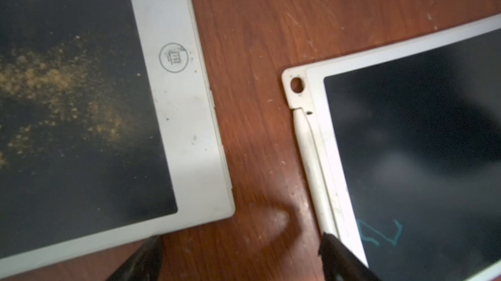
If you sort the circled bin icon and the white stylus by x ascending, which is at index 0, the circled bin icon or the white stylus?

The circled bin icon

Suppose the white stylus slid a tiny bit left within the picture. Would its on-screen distance from the circled bin icon grow?

No

Suppose the teal scribble slid a tiny bit right within the picture. Would its on-screen distance from the dusty tablet grow?

Yes

Panning which way, right or left, would bring the teal scribble through the centre of the view before it exits?

Right

If paint floods the photo upward from the bottom, does the white stylus stay clear of it longer than the circled bin icon?

No

After rotating the image 180 degrees, would the dusty tablet be shown lower than the circled bin icon?

No

